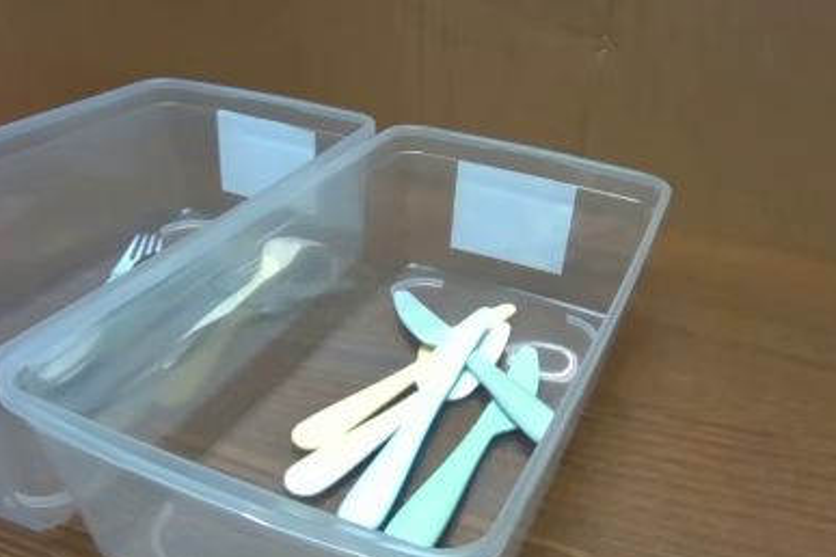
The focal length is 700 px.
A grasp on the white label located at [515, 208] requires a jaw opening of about 3.1 in.
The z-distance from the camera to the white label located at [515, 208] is 18.2 in.
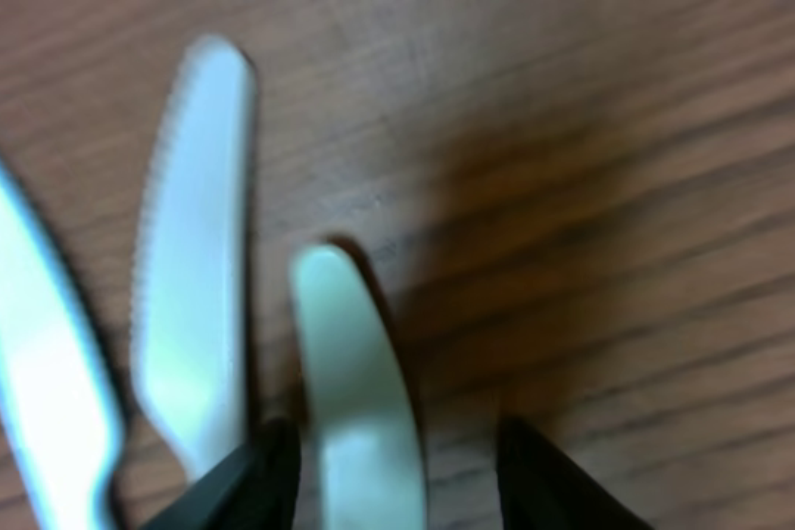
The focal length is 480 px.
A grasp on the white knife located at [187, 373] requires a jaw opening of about 0.9 in.
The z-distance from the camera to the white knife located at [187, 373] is 3.9 in.
